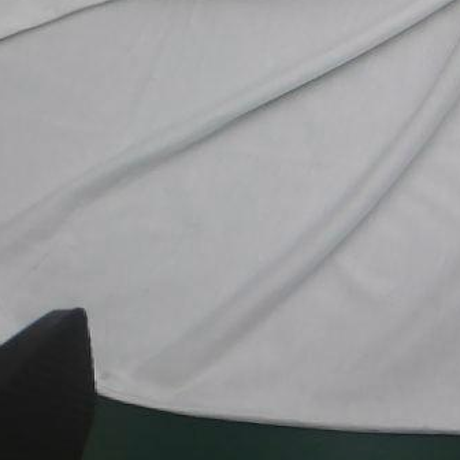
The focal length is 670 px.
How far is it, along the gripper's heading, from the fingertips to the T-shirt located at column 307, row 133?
30.2 centimeters.

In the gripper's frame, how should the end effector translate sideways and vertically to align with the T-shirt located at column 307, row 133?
Right 0.1 centimeters, down 5.1 centimeters.

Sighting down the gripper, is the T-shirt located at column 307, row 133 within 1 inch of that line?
No.

